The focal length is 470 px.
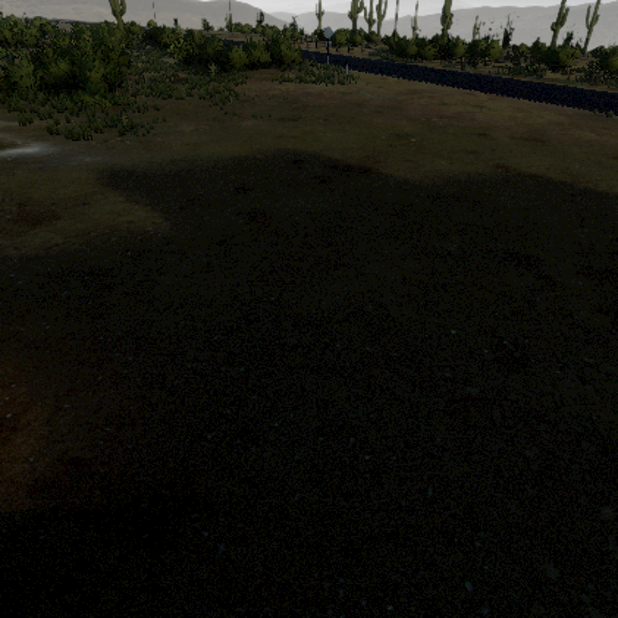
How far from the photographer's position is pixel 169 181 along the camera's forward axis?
10.8m

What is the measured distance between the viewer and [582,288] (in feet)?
21.0

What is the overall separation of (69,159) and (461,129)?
12.3 m

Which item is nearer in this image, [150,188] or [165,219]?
[165,219]

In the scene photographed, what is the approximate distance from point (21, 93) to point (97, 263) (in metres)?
19.2

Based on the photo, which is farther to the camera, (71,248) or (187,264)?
(71,248)

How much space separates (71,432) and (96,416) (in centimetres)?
24

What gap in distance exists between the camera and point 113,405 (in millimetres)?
4428

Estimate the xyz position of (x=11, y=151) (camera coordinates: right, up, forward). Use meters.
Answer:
(-7.76, 4.12, 13.21)

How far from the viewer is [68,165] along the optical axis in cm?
1183

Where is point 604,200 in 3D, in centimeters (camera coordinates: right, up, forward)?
(646, 238, 977)

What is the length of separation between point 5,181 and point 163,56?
110ft

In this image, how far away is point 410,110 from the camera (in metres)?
19.6

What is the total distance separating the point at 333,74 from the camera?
28.4 m

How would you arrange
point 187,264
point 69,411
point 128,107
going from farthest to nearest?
point 128,107 → point 187,264 → point 69,411

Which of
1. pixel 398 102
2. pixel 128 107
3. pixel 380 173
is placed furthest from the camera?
pixel 398 102

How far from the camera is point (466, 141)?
14718 millimetres

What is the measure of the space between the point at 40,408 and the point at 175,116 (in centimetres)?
1618

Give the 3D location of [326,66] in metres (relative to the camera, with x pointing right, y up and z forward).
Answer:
(1.24, 15.61, 30.62)

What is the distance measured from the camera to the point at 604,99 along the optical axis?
2293cm

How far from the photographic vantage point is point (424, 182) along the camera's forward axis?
10810mm

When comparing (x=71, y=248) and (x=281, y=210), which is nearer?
(x=71, y=248)

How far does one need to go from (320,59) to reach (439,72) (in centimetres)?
1202
